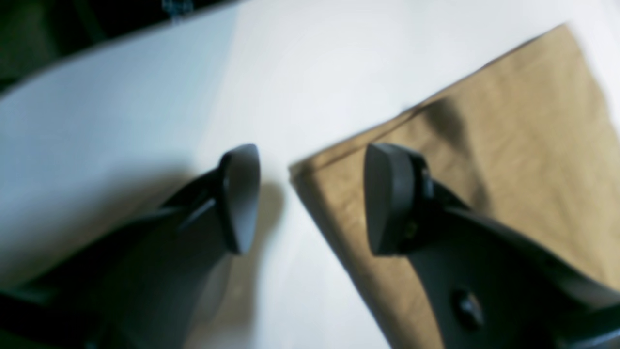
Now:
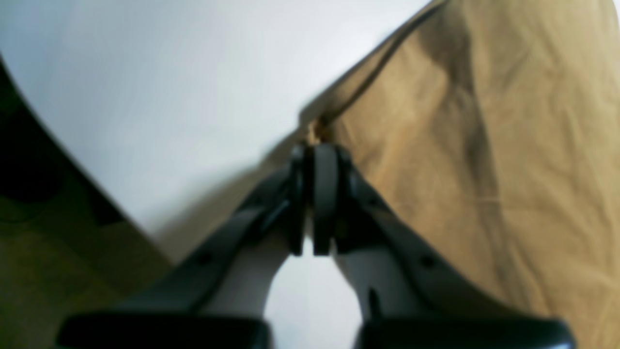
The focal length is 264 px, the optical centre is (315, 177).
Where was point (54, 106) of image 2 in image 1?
out of view
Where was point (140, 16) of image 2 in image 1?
out of view
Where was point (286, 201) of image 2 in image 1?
on the gripper
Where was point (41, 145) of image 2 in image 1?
out of view
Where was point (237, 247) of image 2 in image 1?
on the gripper
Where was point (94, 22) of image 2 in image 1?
out of view
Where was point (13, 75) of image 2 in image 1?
out of view
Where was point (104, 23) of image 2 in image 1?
out of view
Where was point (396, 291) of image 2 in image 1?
on the gripper
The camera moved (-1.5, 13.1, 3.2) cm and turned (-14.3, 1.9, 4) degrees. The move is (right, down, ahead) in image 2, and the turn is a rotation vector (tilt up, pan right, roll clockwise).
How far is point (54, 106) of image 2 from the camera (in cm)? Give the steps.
Match in image 1: out of view, so can't triangulate
Depth by eye: about 10.9 cm
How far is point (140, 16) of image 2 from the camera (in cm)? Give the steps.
Match in image 1: out of view, so can't triangulate
Depth by eye: about 11.4 cm
